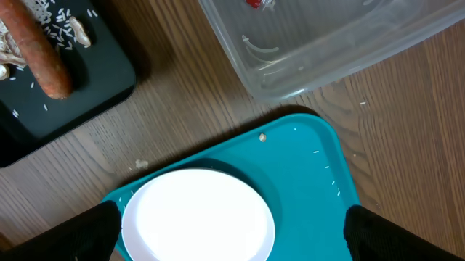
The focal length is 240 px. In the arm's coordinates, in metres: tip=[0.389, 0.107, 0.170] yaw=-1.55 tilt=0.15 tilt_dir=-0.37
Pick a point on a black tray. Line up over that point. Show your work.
Black tray: at (99, 66)
Where the gripper would land: (224, 111)
Offset right in the image ≈ -0.128 m
Offset up in the image ≈ 0.049 m
Image right, in the arm's axes = (cos(yaw), sin(yaw)) = (cos(-1.55), sin(-1.55)) = (0.021, -1.000)
Image up, in the arm's axes = (-sin(yaw), cos(yaw)) = (1.000, 0.021)
Move = offset right * image right + offset up * image up = -0.128 * (0.021, -1.000) + 0.049 * (1.000, 0.021) = (0.046, 0.129) m
New position = tip + move = (0.389, 0.107) + (0.046, 0.129) = (0.435, 0.236) m
Distance to move = sqrt(0.046^2 + 0.129^2) = 0.137 m
Lined up already (within 0.02 m)? 0.137 >= 0.02, so no
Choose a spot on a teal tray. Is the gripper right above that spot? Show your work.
Teal tray: at (291, 166)
Where the gripper would land: (224, 111)
Offset right in the image ≈ 0.080 m
Offset up in the image ≈ -0.067 m
Image right, in the arm's axes = (cos(yaw), sin(yaw)) = (cos(-1.55), sin(-1.55)) = (0.021, -1.000)
Image up, in the arm's axes = (-sin(yaw), cos(yaw)) = (1.000, 0.021)
Move = offset right * image right + offset up * image up = 0.080 * (0.021, -1.000) + (-0.067) * (1.000, 0.021) = (-0.065, -0.081) m
New position = tip + move = (0.389, 0.107) + (-0.065, -0.081) = (0.324, 0.026) m
Distance to move = sqrt((-0.065)^2 + (-0.081)^2) = 0.104 m
Lined up (within 0.02 m)? 0.104 >= 0.02, so no
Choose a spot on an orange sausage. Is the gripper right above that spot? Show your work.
Orange sausage: at (46, 64)
Where the gripper would land: (224, 111)
Offset right in the image ≈ -0.165 m
Offset up in the image ≈ 0.050 m
Image right, in the arm's axes = (cos(yaw), sin(yaw)) = (cos(-1.55), sin(-1.55)) = (0.021, -1.000)
Image up, in the arm's axes = (-sin(yaw), cos(yaw)) = (1.000, 0.021)
Move = offset right * image right + offset up * image up = -0.165 * (0.021, -1.000) + 0.050 * (1.000, 0.021) = (0.047, 0.166) m
New position = tip + move = (0.389, 0.107) + (0.047, 0.166) = (0.436, 0.273) m
Distance to move = sqrt(0.047^2 + 0.166^2) = 0.173 m
Lined up (within 0.02 m)? 0.173 >= 0.02, so no
